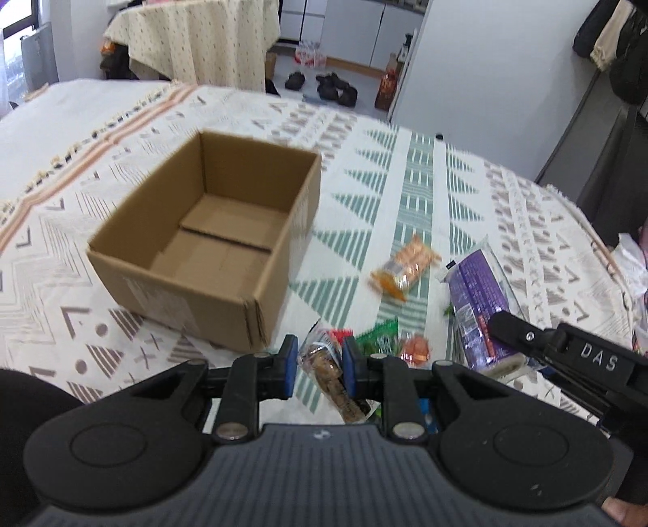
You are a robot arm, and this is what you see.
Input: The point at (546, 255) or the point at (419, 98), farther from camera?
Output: The point at (419, 98)
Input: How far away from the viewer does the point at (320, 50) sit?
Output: 2.166m
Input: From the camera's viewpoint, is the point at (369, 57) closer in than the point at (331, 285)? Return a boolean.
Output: False
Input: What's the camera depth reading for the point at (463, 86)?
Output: 1.195m
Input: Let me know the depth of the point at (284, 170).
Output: 0.325m
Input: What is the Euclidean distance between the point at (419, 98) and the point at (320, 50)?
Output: 1.444m
